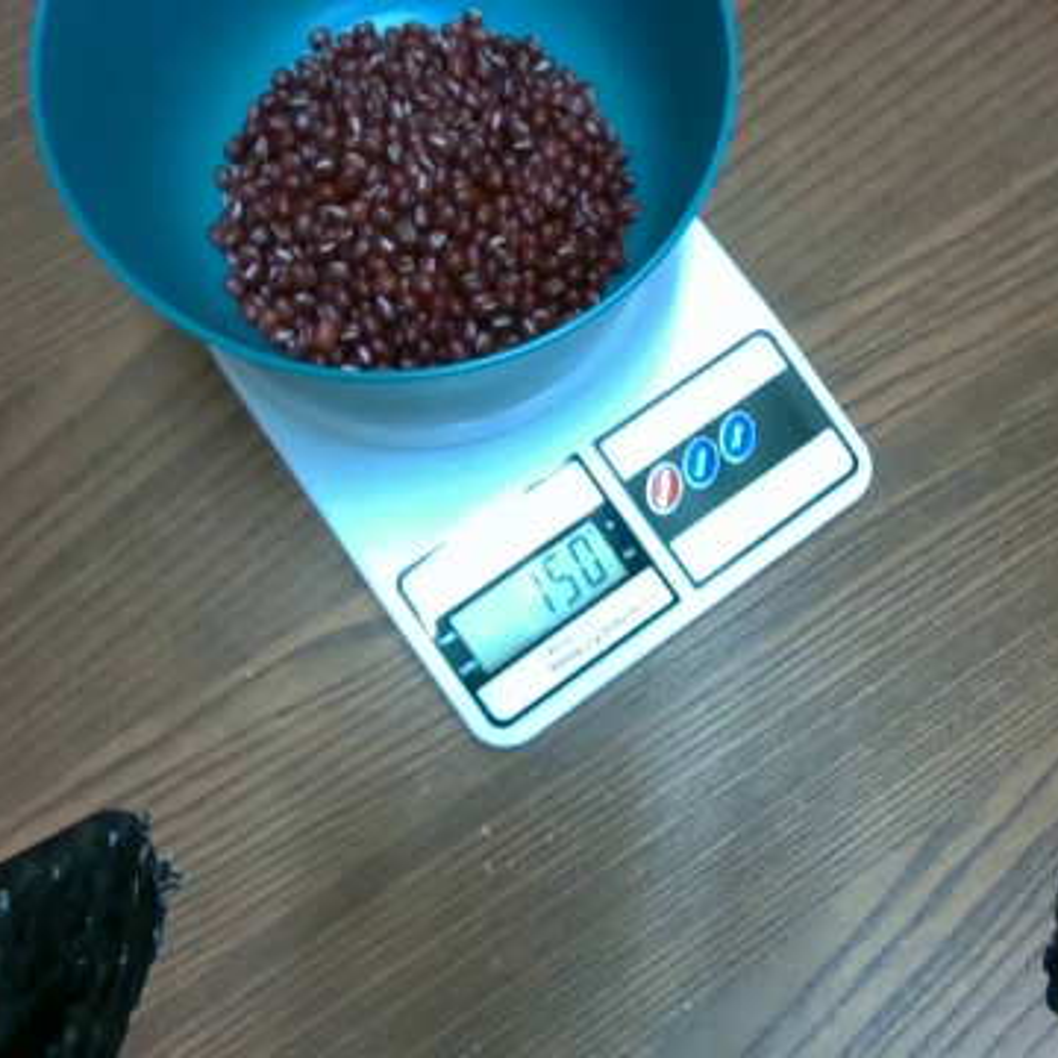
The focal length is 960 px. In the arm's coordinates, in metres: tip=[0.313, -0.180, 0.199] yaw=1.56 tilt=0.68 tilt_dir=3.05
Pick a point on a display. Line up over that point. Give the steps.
Display: pixel (551, 580)
Where the gripper would land: (582, 785)
Error right in the image: about -0.012 m
Error up in the image: about 0.061 m
Image right, in the arm's axes = (cos(yaw), sin(yaw)) = (cos(1.56), sin(1.56)) = (0.011, 1.000)
Image up, in the arm's axes = (-sin(yaw), cos(yaw)) = (-1.000, 0.011)
Move = error right * image right + error up * image up = -0.012 * (0.011, 1.000) + 0.061 * (-1.000, 0.011) = (-0.061, -0.011) m
Target = tip + move = (0.313, -0.180) + (-0.061, -0.011) = (0.252, -0.191) m
Distance to move = sqrt((-0.061)^2 + (-0.011)^2) = 0.062 m
Already lined up (within 0.02 m)? 0.062 >= 0.02, so no
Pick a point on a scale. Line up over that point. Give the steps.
Scale: pixel (712, 545)
Where the gripper would land: (582, 785)
Error right in the image: about 0.038 m
Error up in the image: about 0.073 m
Image right, in the arm's axes = (cos(yaw), sin(yaw)) = (cos(1.56), sin(1.56)) = (0.011, 1.000)
Image up, in the arm's axes = (-sin(yaw), cos(yaw)) = (-1.000, 0.011)
Move = error right * image right + error up * image up = 0.038 * (0.011, 1.000) + 0.073 * (-1.000, 0.011) = (-0.073, 0.039) m
Target = tip + move = (0.313, -0.180) + (-0.073, 0.039) = (0.240, -0.141) m
Distance to move = sqrt((-0.073)^2 + 0.039^2) = 0.083 m
Already lined up (within 0.02 m)? 0.083 >= 0.02, so no
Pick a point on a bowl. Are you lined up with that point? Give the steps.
Bowl: pixel (127, 180)
Where the gripper would land: (582, 785)
Error right in the image: about -0.123 m
Error up in the image: about 0.154 m
Image right, in the arm's axes = (cos(yaw), sin(yaw)) = (cos(1.56), sin(1.56)) = (0.011, 1.000)
Image up, in the arm's axes = (-sin(yaw), cos(yaw)) = (-1.000, 0.011)
Move = error right * image right + error up * image up = -0.123 * (0.011, 1.000) + 0.154 * (-1.000, 0.011) = (-0.155, -0.121) m
Target = tip + move = (0.313, -0.180) + (-0.155, -0.121) = (0.158, -0.301) m
Distance to move = sqrt((-0.155)^2 + (-0.121)^2) = 0.197 m
Lined up (within 0.02 m)? 0.197 >= 0.02, so no
